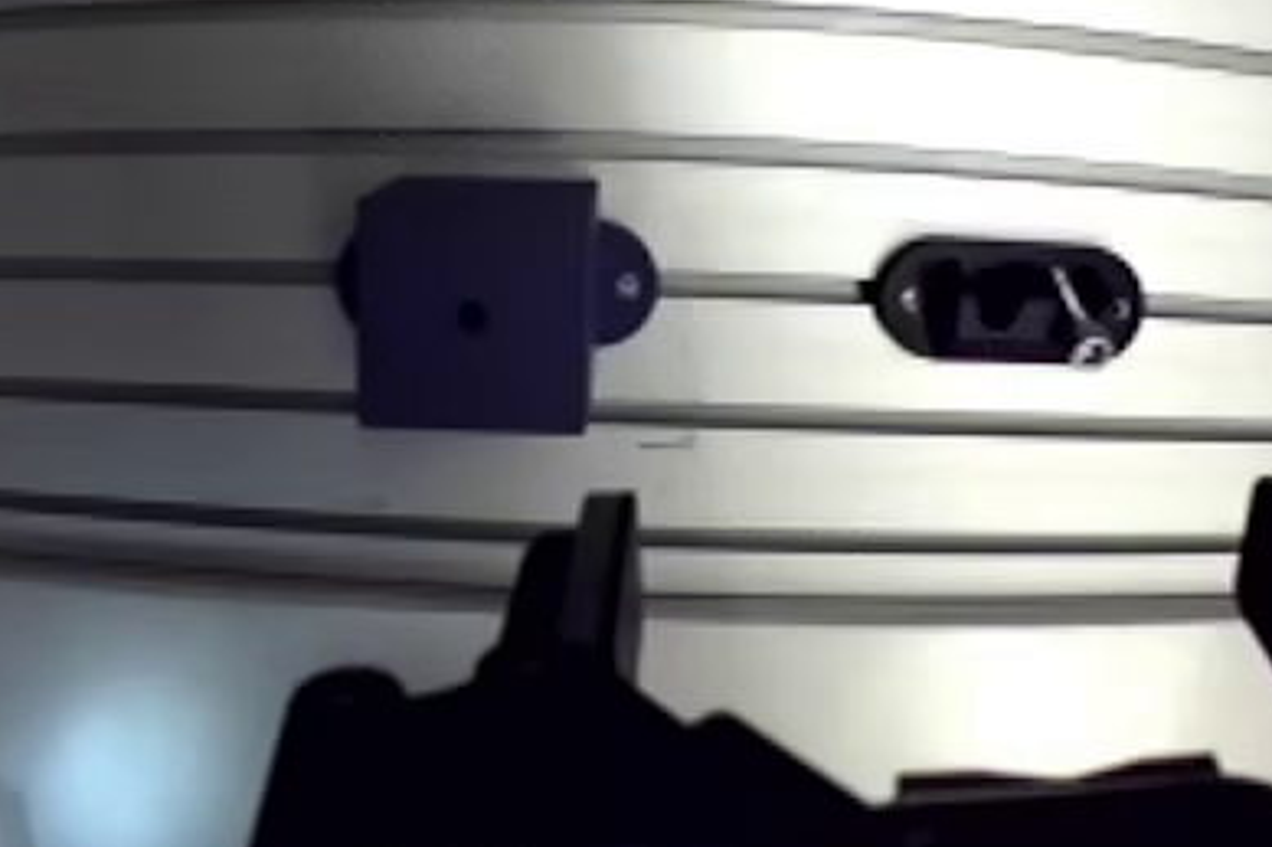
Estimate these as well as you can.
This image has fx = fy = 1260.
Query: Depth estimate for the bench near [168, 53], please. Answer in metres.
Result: 0.429 m
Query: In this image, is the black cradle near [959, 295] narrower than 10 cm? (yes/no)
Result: yes
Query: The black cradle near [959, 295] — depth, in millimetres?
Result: 447 mm
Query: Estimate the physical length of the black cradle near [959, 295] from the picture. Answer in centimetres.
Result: 10.8 cm
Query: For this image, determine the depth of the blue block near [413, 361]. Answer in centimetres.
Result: 39.3 cm
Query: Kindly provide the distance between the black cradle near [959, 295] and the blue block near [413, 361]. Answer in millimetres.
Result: 193 mm
